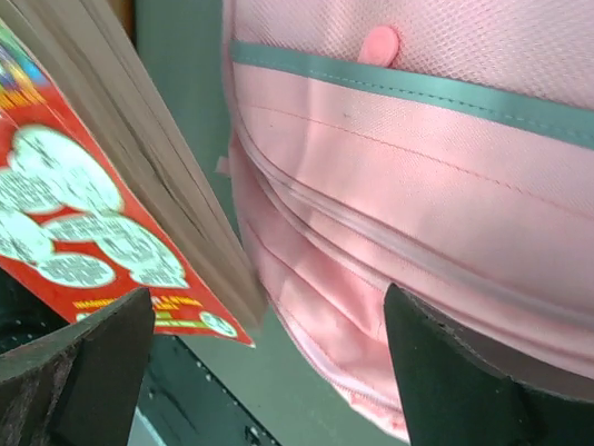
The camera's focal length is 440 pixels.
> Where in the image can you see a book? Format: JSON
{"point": [48, 211]}
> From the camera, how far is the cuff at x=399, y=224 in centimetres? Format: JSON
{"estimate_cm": null}
